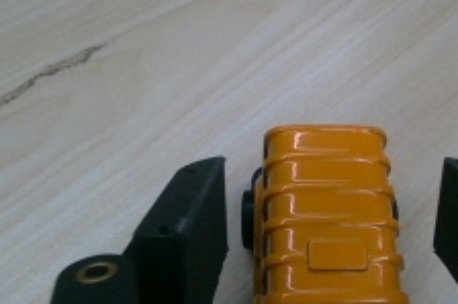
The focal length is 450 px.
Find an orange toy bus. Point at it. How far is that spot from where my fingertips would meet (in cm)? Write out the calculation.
Where the fingertips would meet: at (332, 190), depth ~ 11.4 cm
Orange toy bus: at (330, 262), depth ~ 7.9 cm
Ahead = object depth - fingertip depth = 7.9 - 11.4 = -3.5 cm
Right of the fingertips ~ -0.3 cm
Down from the fingertips ~ 1.0 cm
Total distance = sqrt(ahead**2 + right**2 + down**2) = sqrt((-3.5)**2 + (-0.3)**2 + 1.0**2) = 3.7 cm
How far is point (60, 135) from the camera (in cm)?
14.3
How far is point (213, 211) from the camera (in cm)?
8.6
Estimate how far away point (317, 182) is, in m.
0.087
